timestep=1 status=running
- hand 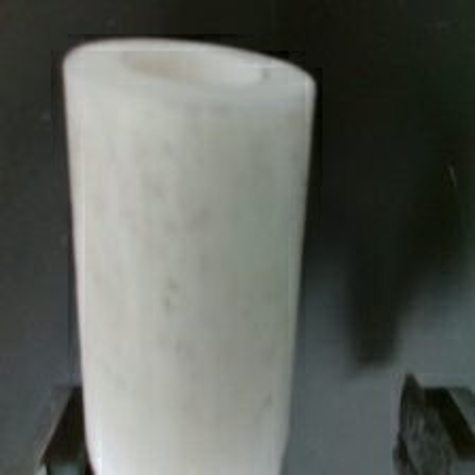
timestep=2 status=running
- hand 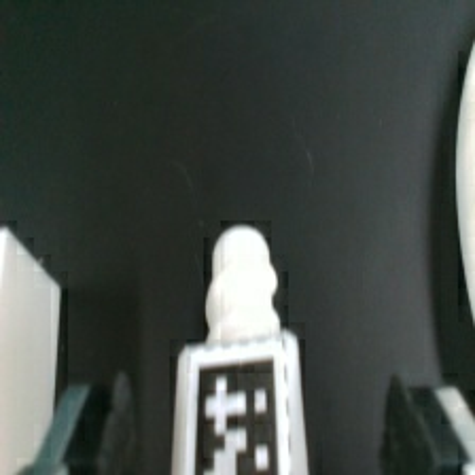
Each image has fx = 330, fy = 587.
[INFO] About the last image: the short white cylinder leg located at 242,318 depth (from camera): 94 mm.
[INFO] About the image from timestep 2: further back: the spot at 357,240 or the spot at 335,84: The spot at 335,84.
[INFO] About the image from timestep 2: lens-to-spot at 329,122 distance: 142 mm.
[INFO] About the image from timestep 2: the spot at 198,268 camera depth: 133 mm.
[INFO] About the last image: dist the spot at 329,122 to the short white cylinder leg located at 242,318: 73 mm.
